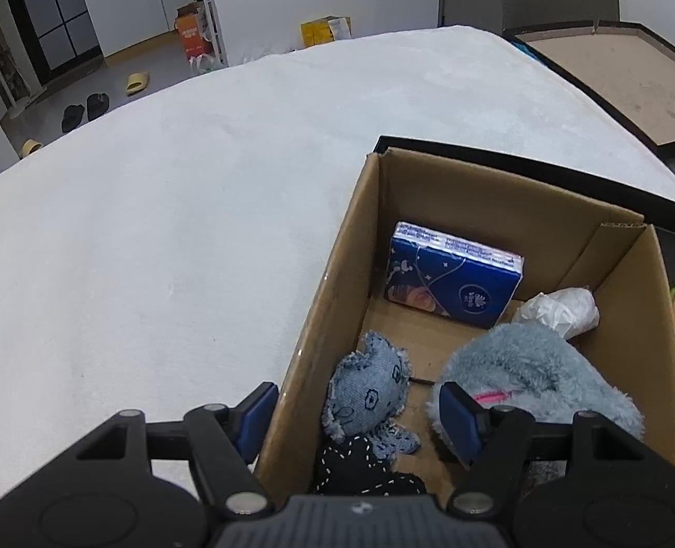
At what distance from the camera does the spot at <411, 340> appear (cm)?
21.7 cm.
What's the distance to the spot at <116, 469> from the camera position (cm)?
6.1 cm.
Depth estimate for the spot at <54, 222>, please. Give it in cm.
35.2 cm.
